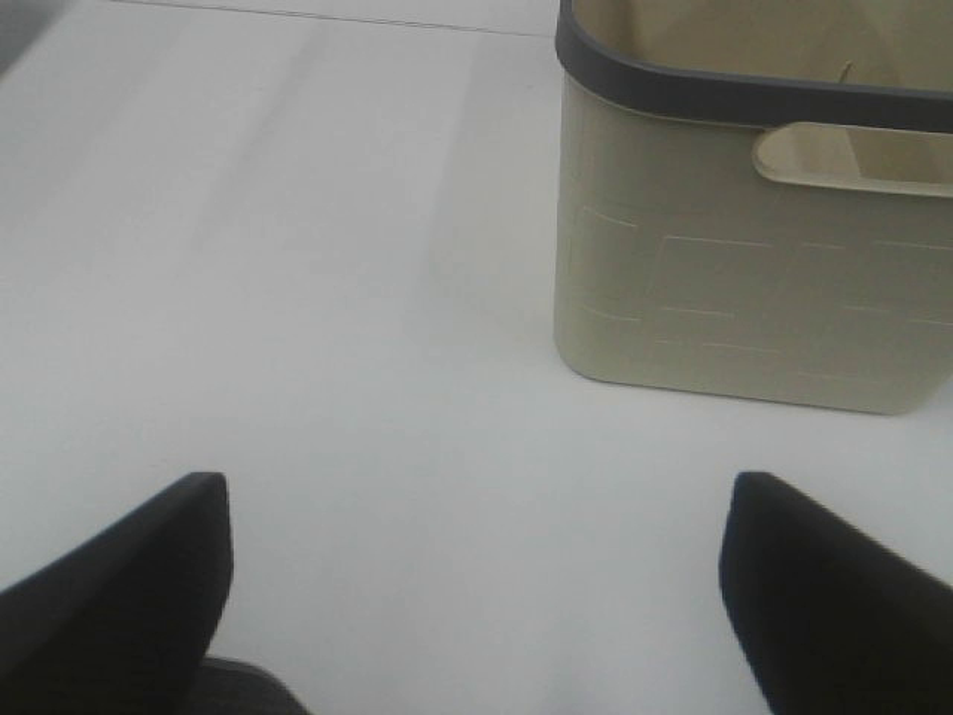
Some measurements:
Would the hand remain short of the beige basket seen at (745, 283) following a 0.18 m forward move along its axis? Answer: yes
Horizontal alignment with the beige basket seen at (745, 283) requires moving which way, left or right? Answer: right
